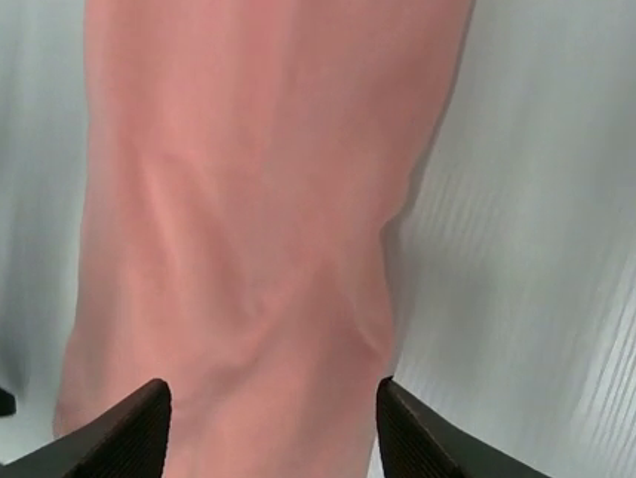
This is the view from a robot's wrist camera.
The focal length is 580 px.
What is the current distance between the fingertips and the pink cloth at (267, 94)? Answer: about 130 mm
